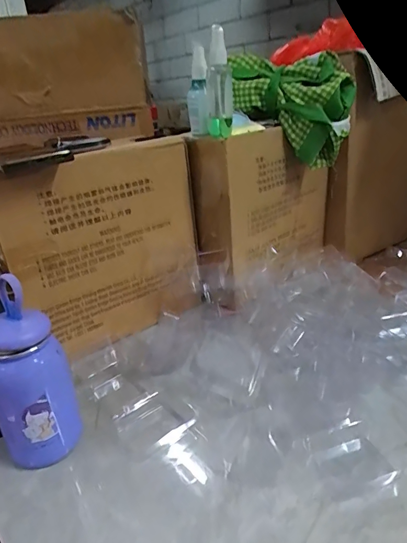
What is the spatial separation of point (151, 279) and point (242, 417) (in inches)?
10.12

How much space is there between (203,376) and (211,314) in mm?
107

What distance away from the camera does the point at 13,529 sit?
35.6 cm

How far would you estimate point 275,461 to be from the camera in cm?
39.8

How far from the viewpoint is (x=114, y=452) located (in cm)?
42.5

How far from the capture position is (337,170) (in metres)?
0.729

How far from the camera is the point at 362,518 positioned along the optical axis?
335 millimetres

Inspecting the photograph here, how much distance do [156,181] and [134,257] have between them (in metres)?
0.114

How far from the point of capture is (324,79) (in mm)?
603

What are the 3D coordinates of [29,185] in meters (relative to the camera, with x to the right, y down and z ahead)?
(-0.206, -0.101, 0.478)

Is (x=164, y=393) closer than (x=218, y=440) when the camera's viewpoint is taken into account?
No

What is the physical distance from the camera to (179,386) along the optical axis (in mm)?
499

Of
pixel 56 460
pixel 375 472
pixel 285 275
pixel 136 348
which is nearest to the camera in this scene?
pixel 375 472

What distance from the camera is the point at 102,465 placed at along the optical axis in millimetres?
407

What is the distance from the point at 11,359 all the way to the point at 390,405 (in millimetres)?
396

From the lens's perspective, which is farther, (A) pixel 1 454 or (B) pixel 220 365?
(B) pixel 220 365

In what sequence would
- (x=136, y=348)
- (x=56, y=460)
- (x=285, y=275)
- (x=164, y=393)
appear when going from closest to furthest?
1. (x=56, y=460)
2. (x=164, y=393)
3. (x=136, y=348)
4. (x=285, y=275)

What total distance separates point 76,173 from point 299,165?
369 mm

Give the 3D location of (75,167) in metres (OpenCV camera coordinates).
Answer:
(-0.159, -0.129, 0.502)

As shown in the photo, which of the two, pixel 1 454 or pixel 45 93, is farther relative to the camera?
pixel 45 93

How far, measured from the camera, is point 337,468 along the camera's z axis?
0.379m

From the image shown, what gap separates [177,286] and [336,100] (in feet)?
1.203

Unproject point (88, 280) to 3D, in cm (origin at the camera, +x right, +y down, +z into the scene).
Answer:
(-16.0, 1.3, 56.2)
